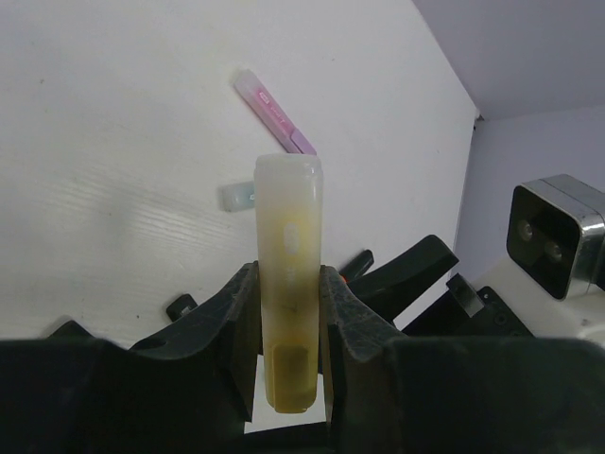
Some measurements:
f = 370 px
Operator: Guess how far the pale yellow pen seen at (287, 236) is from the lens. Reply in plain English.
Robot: The z-distance from the camera to the pale yellow pen seen at (287, 236) is 129 mm.
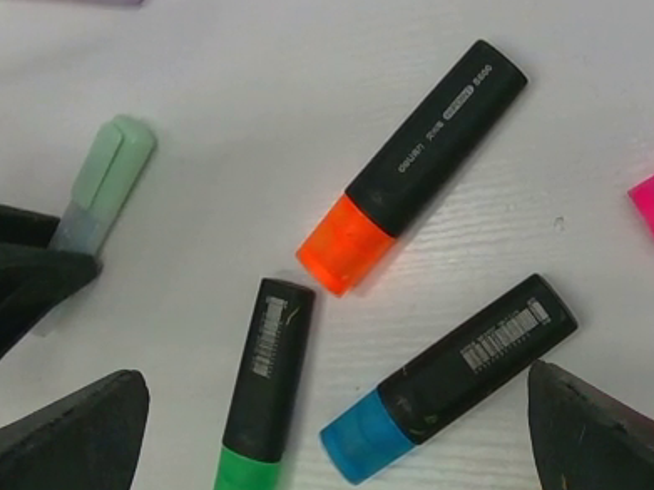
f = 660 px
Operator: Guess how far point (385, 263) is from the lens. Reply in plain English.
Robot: The z-distance from the camera to point (385, 263) is 257 mm.
